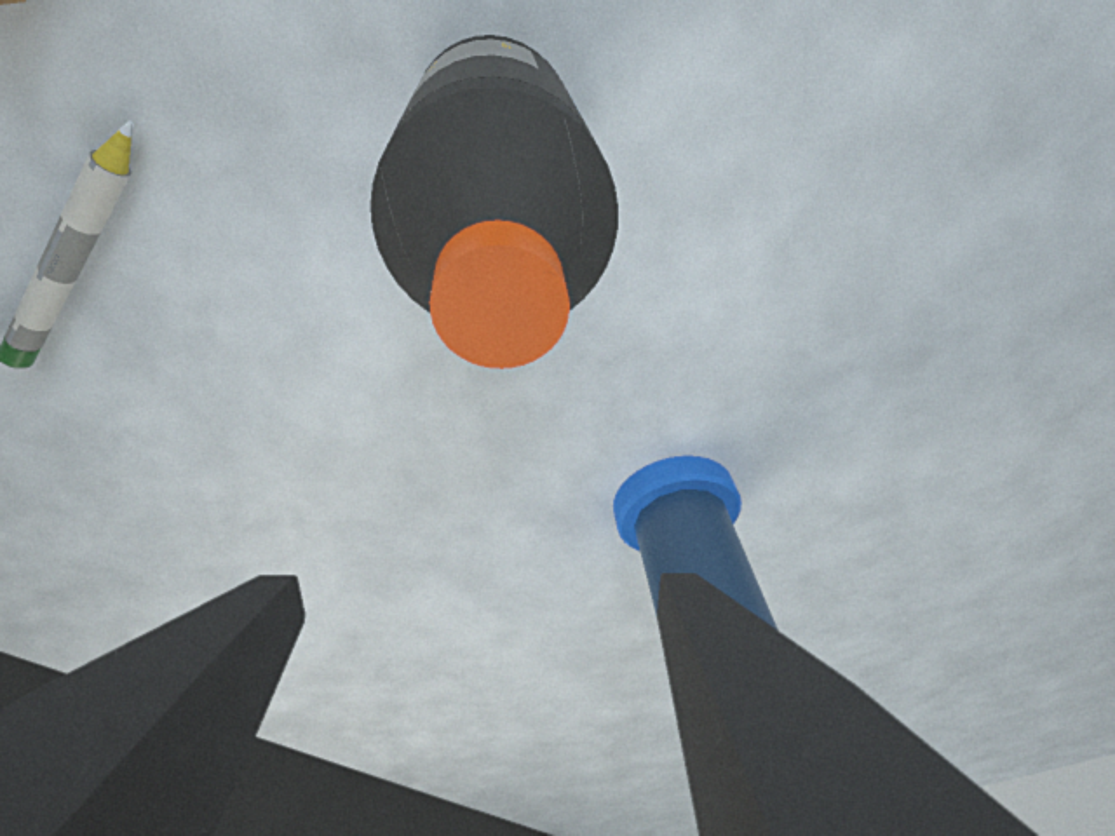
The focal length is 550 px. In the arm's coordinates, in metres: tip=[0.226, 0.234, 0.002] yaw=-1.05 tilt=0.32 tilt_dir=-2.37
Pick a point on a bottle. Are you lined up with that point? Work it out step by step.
Bottle: at (495, 182)
Spot straight below the gripper: (484, 331)
Offset right in the image: about 0.007 m
Offset up in the image: about 0.048 m
Image right, in the arm's axes = (cos(yaw), sin(yaw)) = (cos(-1.05), sin(-1.05)) = (0.498, -0.867)
Image up, in the arm's axes = (-sin(yaw), cos(yaw)) = (0.867, 0.498)
Move = offset right * image right + offset up * image up = 0.007 * (0.498, -0.867) + 0.048 * (0.867, 0.498) = (0.045, 0.018) m
Goal = tip + move = (0.226, 0.234) + (0.045, 0.018) = (0.271, 0.252) m
Distance to move = sqrt(0.045^2 + 0.018^2) = 0.048 m
Lined up (within 0.02 m)? 0.048 >= 0.02, so no
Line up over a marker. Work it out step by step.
Marker: at (68, 248)
Spot straight below the gripper: (484, 331)
Offset right in the image: about -0.179 m
Offset up in the image: about -0.012 m (measured parallel to the ground, though from here the point appears above the landing spot)
Image right, in the arm's axes = (cos(yaw), sin(yaw)) = (cos(-1.05), sin(-1.05)) = (0.498, -0.867)
Image up, in the arm's axes = (-sin(yaw), cos(yaw)) = (0.867, 0.498)
Move = offset right * image right + offset up * image up = -0.179 * (0.498, -0.867) + (-0.012) * (0.867, 0.498) = (-0.100, 0.149) m
Goal = tip + move = (0.226, 0.234) + (-0.100, 0.149) = (0.126, 0.383) m
Distance to move = sqrt((-0.100)^2 + 0.149^2) = 0.179 m
Lined up before moving (within 0.02 m)? 0.179 >= 0.02, so no
